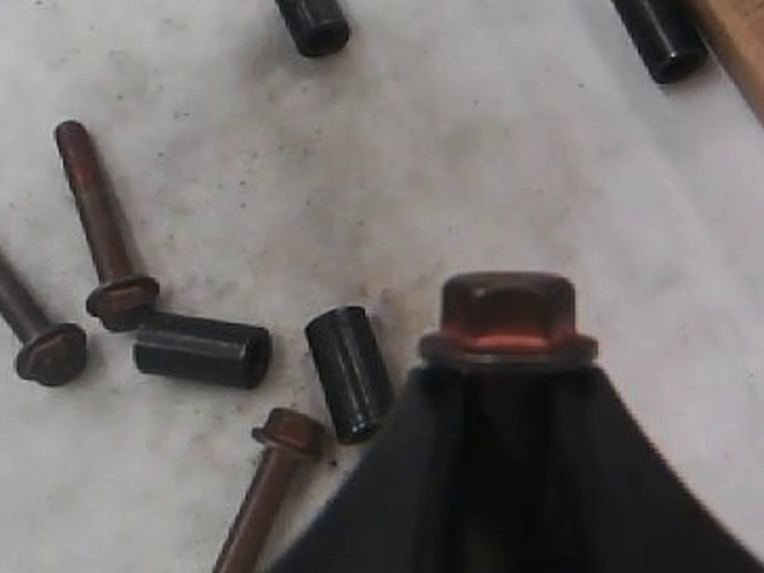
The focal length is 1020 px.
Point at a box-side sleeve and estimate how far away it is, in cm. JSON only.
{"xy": [655, 22], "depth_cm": 29.9}
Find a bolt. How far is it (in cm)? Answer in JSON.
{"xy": [508, 322], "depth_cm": 11.1}
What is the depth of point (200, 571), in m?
0.281
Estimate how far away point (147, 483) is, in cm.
29.3
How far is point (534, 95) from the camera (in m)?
0.314
